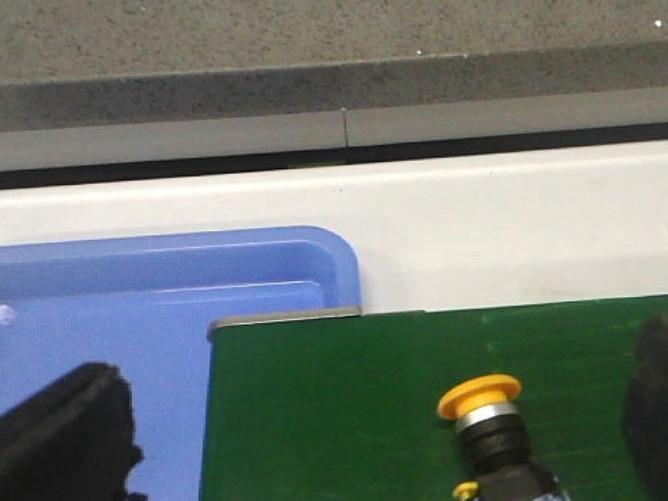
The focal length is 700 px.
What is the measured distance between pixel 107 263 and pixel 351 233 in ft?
0.510

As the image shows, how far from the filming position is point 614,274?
44.2 cm

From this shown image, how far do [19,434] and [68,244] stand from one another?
394 millimetres

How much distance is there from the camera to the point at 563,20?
0.455m

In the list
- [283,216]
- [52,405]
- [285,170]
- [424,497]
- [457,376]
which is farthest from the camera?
[285,170]

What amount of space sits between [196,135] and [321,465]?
10.52 inches

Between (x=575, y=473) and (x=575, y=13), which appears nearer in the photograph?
(x=575, y=473)

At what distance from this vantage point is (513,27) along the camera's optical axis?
45.5 centimetres

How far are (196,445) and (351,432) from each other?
111mm

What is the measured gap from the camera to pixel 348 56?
44.7cm

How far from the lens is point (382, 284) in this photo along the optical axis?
1.481ft

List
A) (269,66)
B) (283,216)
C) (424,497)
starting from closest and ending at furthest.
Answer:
(424,497) < (269,66) < (283,216)

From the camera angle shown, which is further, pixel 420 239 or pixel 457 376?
pixel 420 239

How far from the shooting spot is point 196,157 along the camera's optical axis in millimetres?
519

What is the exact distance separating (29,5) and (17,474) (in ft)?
1.633

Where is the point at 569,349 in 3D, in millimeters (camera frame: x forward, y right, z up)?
(342, 116, -49)

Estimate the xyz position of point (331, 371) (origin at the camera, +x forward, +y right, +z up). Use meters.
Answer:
(0.346, -0.001, -0.059)

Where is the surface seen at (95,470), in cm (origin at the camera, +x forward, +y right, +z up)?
(9.0, -2.9, -2.7)

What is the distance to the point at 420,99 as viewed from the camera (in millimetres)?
470

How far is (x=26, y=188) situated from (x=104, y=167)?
57 millimetres

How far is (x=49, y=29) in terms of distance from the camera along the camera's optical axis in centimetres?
48.1

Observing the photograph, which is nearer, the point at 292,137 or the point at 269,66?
the point at 269,66

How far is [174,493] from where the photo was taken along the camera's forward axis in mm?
383
